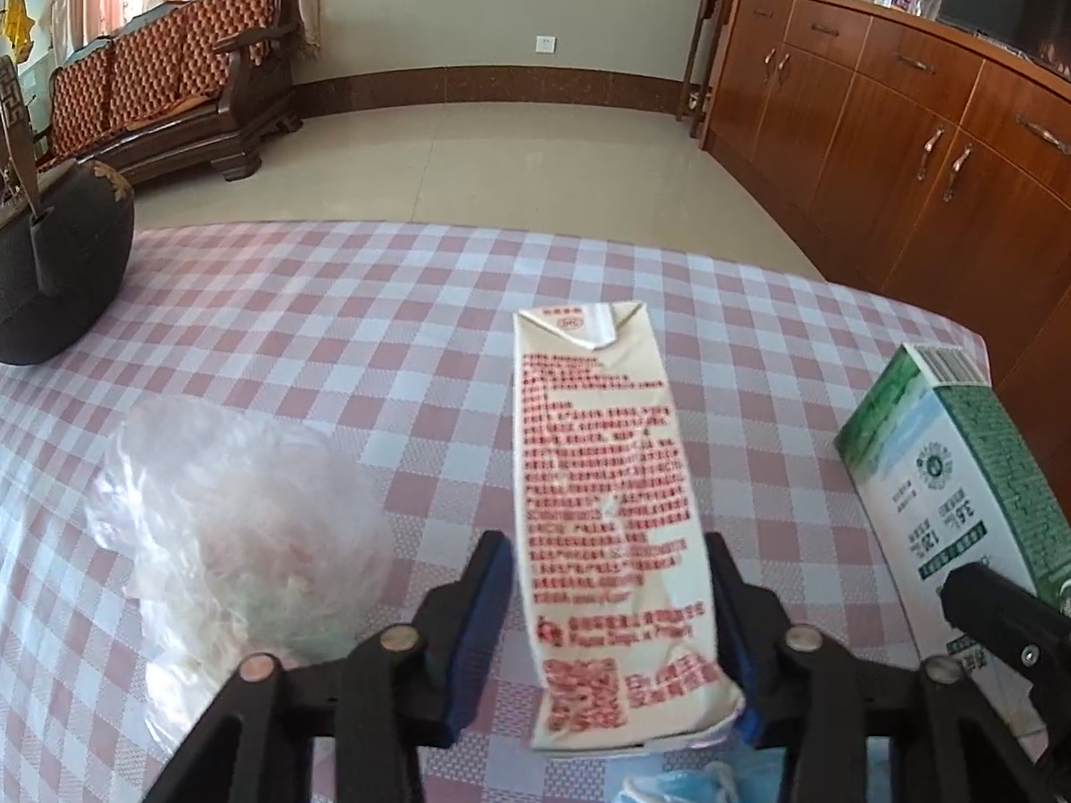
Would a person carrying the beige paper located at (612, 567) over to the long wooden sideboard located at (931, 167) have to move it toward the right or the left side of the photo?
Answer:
right
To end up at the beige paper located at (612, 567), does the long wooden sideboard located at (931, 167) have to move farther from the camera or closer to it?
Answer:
closer
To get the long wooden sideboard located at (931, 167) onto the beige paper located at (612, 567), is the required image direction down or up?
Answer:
down
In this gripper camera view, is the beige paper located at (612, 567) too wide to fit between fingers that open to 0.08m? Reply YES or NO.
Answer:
NO
